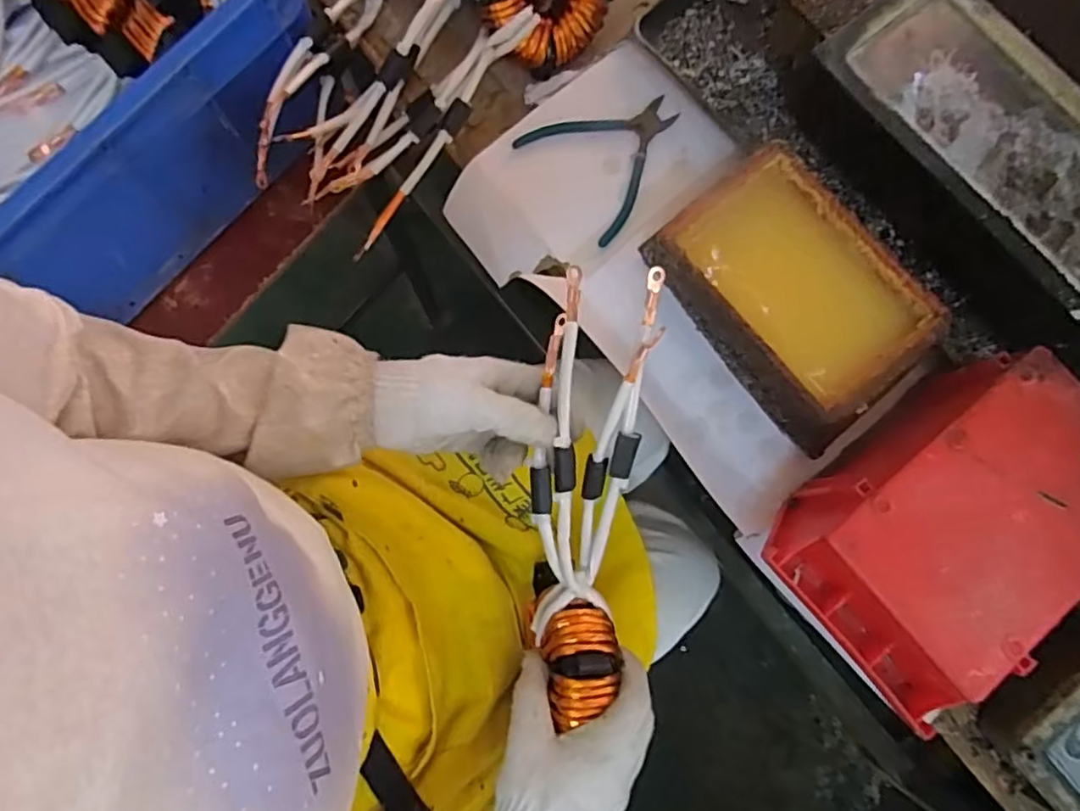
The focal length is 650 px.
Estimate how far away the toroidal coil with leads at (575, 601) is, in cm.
44.4
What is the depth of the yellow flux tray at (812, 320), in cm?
53.4
